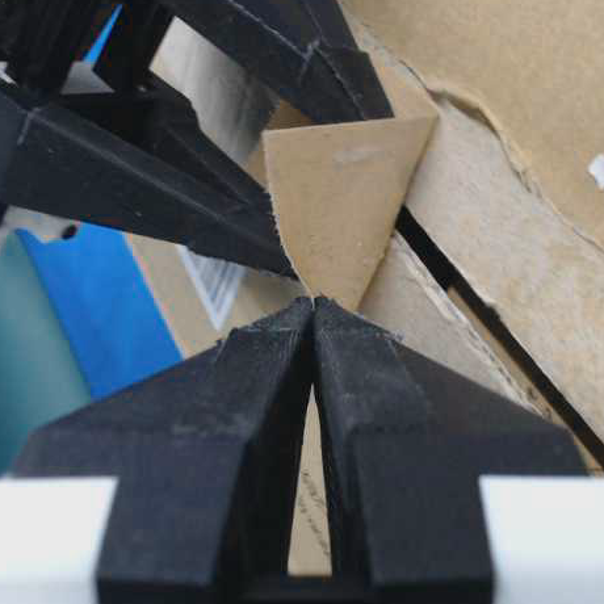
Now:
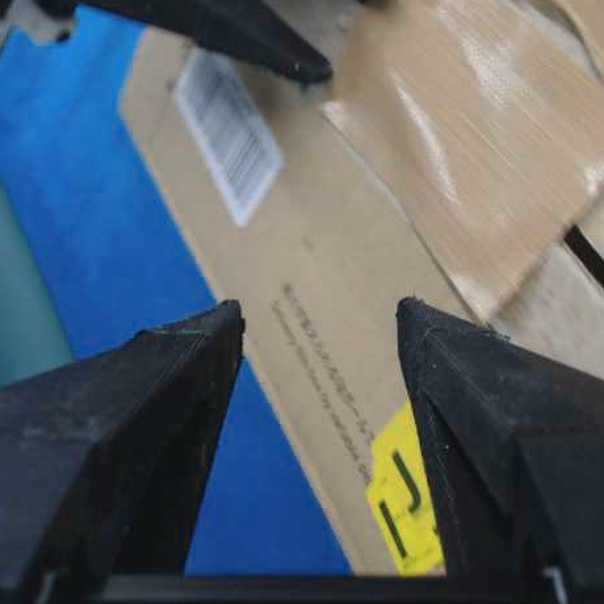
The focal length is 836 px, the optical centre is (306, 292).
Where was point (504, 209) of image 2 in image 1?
[443, 311]
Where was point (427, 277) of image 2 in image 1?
hidden
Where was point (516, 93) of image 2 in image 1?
[447, 194]
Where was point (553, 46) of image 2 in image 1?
[477, 145]
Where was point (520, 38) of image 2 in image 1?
[447, 139]
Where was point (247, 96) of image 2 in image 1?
hidden
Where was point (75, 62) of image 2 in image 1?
hidden
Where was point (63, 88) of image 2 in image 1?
hidden
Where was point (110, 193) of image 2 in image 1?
[137, 287]
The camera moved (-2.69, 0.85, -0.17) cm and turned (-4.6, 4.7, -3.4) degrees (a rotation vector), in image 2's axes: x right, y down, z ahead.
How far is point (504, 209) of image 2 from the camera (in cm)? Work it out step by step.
In image 1: (443, 311)
Lens distortion: small
Without the rotation = (443, 311) rotated by (4.6, -4.7, 3.4) degrees = (374, 250)
Disparity in x = 374 - 504 = -130 px
Pixels from centre = 374 - 306 = 68 px
Depth = (focal length * move right - pixels from centre * move ahead) / disparity = (836 * (-2.69) - 68 * (-0.17)) / (-130) = (-2248.84 - (-11.56)) / (-130) = -2237.28 / (-130) = 17.2 cm
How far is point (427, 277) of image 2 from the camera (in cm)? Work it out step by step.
In image 1: hidden, so can't triangulate
Estimated depth: about 18.9 cm
